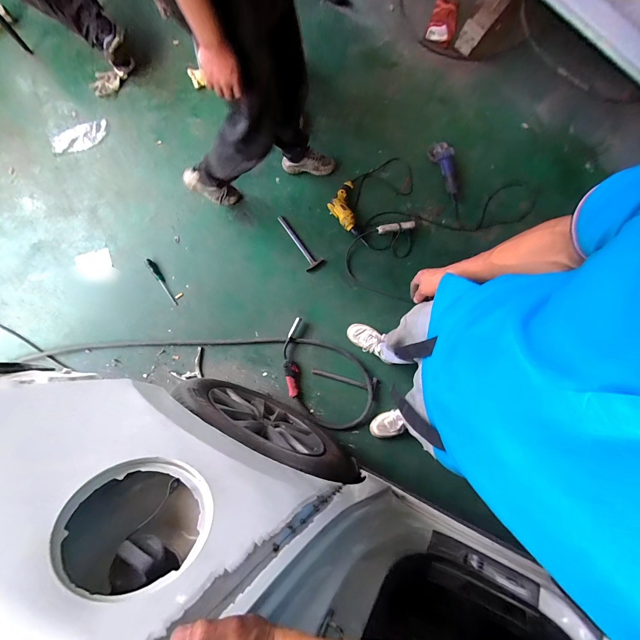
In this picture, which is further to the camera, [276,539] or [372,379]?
[372,379]

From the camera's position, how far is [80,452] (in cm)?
45.3

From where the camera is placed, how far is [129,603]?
0.32 m

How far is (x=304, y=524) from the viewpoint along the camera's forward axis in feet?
1.60

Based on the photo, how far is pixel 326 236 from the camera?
143.5cm

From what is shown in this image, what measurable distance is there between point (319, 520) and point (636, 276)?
1.791ft

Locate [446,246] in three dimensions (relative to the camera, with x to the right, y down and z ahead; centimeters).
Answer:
(64.3, -37.3, 145.3)

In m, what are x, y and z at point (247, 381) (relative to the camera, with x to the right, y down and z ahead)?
(-0.336, 0.287, 1.325)

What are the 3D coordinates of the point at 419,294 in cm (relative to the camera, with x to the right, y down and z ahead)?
(23.2, -6.0, 66.6)

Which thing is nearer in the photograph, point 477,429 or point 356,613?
point 477,429

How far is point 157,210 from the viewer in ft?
5.05

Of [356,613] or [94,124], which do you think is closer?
[356,613]

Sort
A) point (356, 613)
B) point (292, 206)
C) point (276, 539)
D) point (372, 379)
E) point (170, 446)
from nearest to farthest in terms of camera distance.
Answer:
1. point (276, 539)
2. point (170, 446)
3. point (356, 613)
4. point (372, 379)
5. point (292, 206)

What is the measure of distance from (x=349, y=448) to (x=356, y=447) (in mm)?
34

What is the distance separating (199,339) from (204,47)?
1.04 metres

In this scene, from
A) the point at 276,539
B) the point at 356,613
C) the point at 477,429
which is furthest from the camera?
the point at 356,613

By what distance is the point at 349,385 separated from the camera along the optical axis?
52.29 inches

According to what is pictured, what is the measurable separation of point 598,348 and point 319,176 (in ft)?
5.01

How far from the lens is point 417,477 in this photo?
1.29 metres

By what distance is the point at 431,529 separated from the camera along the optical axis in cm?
94.0

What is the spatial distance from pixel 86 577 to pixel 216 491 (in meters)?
0.17

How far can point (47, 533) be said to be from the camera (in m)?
0.34

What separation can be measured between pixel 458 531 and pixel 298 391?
2.516ft
